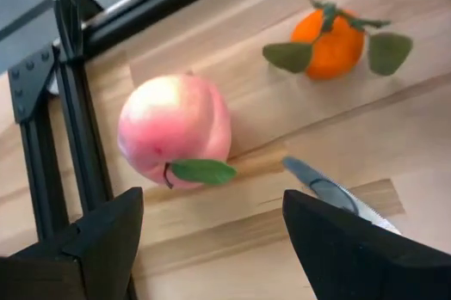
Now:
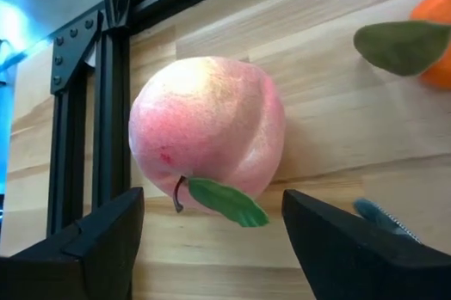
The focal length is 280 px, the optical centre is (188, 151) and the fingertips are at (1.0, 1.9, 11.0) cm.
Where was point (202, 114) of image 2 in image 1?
[178, 117]
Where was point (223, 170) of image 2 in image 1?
[198, 151]
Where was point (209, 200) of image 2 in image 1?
[190, 175]
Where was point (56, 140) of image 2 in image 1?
[31, 164]
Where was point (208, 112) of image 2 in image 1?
[182, 114]
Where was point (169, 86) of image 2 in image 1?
[148, 100]
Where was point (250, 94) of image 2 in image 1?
[205, 98]
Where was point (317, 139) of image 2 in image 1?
[252, 122]
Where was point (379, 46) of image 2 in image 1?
[277, 56]
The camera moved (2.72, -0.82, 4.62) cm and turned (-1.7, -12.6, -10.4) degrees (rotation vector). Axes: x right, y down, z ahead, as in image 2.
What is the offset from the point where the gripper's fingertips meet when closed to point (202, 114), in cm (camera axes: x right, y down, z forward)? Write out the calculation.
Match in image 1: (178, 117)
Lens distortion: small
Without the rotation = (178, 117) rotated by (1.7, 12.6, 10.4) degrees = (247, 112)
Parallax in x = 247 − 202 = 45 px
Pixels from centre = 247 − 188 = 59 px
Depth = (focal length × move right − pixels from centre × move ahead) ÷ parallax = (280 × 2.72 − 59 × 4.62) ÷ 45 = (761.6 − 272.58) ÷ 45 = 489.02 ÷ 45 = 10.9 cm
Right of the camera = (x − centre x) × depth ÷ focal length = (202 − 188) × 10.9 ÷ 280 = 0.5 cm
Down from the camera = (y − centre y) × depth ÷ focal length = (114 − 151) × 10.9 ÷ 280 = -1.4 cm
Offset = (right, down, depth) − fingertips = (0.5, -1.4, 10.9) − (1.0, 1.9, 11.0) = (-0.5, -3.3, -0.1) cm
Between the fingers? no
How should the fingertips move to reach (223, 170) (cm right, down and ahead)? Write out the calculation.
Match in image 1: (198, 151)
Lens distortion: small
Without the rotation = (198, 151) rotated by (1.7, 12.6, 10.4) degrees = (261, 150)
Parallax in x = 261 − 223 = 38 px
Pixels from centre = 261 − 188 = 73 px
Depth = (focal length × move right − pixels from centre × move ahead) ÷ parallax = (280 × 2.72 − 73 × 4.62) ÷ 38 = (761.6 − 337.26) ÷ 38 = 424.34 ÷ 38 = 11.2 cm
Right of the camera = (x − centre x) × depth ÷ focal length = (223 − 188) × 11.2 ÷ 280 = 1.4 cm
Down from the camera = (y − centre y) × depth ÷ focal length = (170 − 151) × 11.2 ÷ 280 = 0.8 cm
Offset = (right, down, depth) − fingertips = (1.4, 0.8, 11.2) − (1.0, 1.9, 11.0) = (0.4, -1.1, 0.2) cm
Between the fingers? maybe
